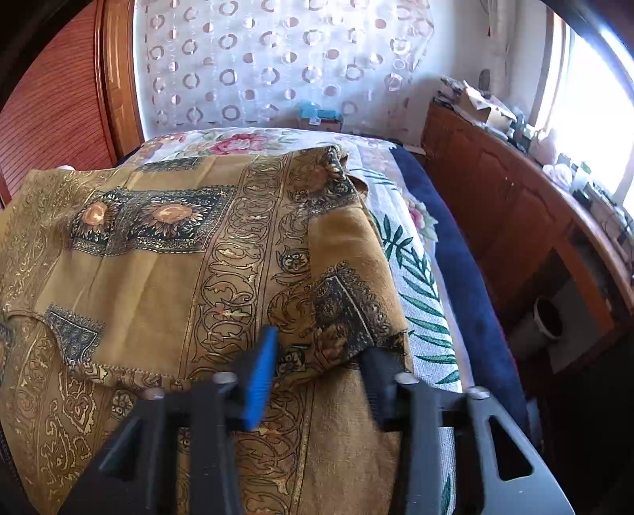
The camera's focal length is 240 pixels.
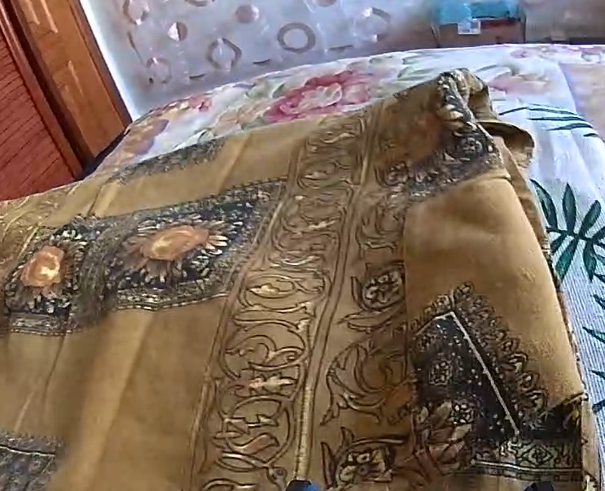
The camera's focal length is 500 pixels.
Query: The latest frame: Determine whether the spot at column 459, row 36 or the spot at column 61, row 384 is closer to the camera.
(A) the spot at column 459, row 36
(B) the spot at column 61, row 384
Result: B
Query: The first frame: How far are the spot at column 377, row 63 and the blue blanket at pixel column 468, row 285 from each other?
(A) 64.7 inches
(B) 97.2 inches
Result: A
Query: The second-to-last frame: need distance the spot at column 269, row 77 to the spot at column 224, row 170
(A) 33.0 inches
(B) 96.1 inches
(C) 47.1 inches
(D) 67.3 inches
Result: D
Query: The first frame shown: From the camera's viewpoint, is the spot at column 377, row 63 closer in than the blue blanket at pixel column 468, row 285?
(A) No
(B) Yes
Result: A
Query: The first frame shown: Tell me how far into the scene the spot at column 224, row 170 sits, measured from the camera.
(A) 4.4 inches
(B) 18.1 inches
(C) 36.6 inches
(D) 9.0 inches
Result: D
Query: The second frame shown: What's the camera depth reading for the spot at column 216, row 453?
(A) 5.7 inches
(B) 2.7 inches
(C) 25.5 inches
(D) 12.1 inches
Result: A
